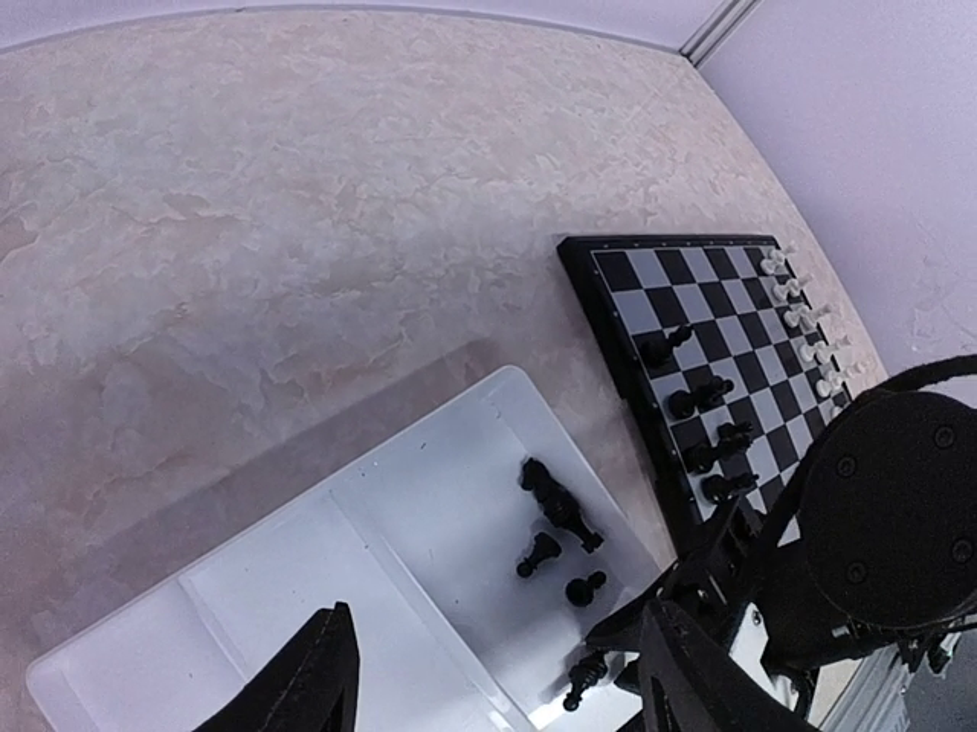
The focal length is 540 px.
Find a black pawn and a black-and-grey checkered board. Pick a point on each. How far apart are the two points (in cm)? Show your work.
Black pawn: pixel (544, 545), depth ≈ 26.3 cm
Black-and-grey checkered board: pixel (663, 285), depth ≈ 37.3 cm
Difference in the image plane ≈ 17.8 cm
Depth difference = 37.3 - 26.3 = 11.0 cm
Total distance = √(difference in the image plane² + depth difference²) = √(17.8² + 11.0²) = 20.9 cm
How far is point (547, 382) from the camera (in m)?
0.317
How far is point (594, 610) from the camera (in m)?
0.267
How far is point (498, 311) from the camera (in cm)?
32.3
